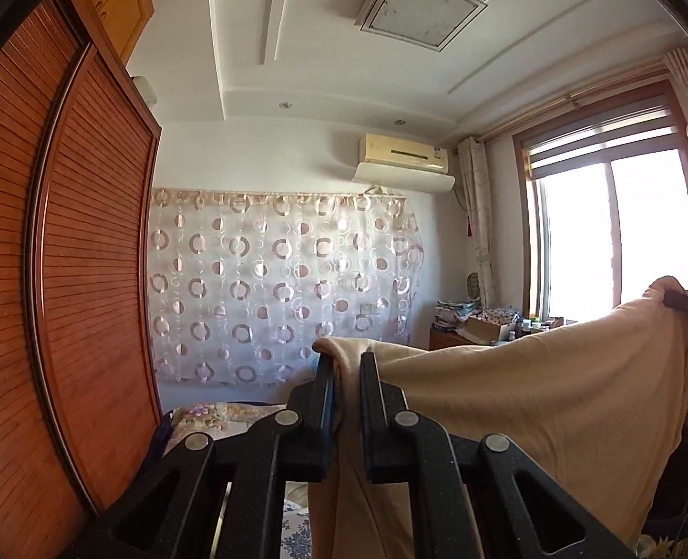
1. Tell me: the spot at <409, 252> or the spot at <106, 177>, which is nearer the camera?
The spot at <106, 177>.
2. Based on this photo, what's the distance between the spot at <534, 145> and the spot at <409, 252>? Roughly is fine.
1.4 meters.
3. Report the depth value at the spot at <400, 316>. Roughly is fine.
2.3 meters.
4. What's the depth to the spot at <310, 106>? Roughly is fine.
2.0 meters.
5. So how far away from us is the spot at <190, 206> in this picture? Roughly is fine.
1.9 meters.
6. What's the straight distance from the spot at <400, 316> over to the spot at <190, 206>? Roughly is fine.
1.8 meters.
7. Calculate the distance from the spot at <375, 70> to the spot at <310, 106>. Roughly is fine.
0.6 meters.
